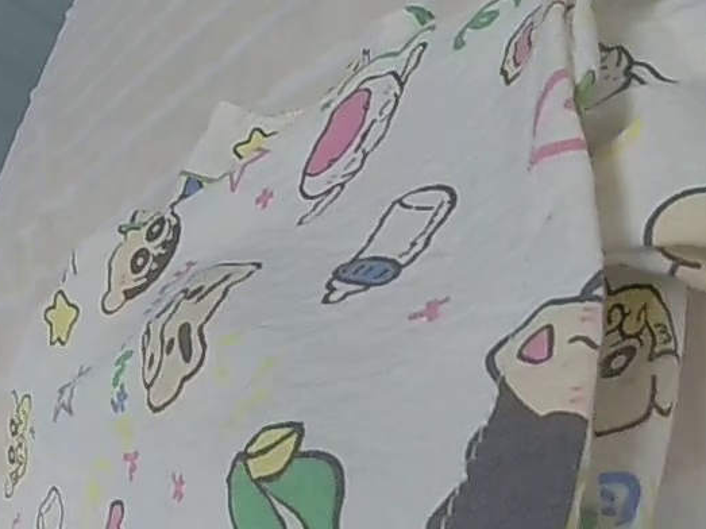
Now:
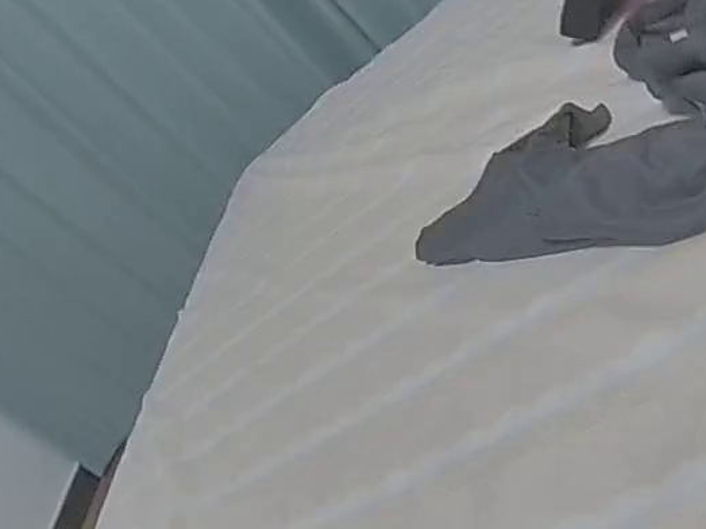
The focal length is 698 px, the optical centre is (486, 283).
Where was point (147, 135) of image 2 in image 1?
out of view
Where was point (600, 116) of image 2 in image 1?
out of view
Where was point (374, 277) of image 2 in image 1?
out of view
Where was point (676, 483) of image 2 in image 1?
out of view
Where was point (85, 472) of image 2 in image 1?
hidden
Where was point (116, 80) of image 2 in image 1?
out of view
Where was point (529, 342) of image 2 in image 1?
out of view
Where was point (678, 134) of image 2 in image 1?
out of view
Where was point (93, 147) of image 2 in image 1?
out of view
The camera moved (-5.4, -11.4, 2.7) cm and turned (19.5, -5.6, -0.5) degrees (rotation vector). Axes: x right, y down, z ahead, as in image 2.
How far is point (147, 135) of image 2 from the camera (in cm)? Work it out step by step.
In image 1: out of view, so can't triangulate
Depth by eye ~ 156.9 cm
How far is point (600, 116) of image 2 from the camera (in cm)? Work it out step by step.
In image 1: out of view, so can't triangulate
Depth by eye ~ 50.6 cm
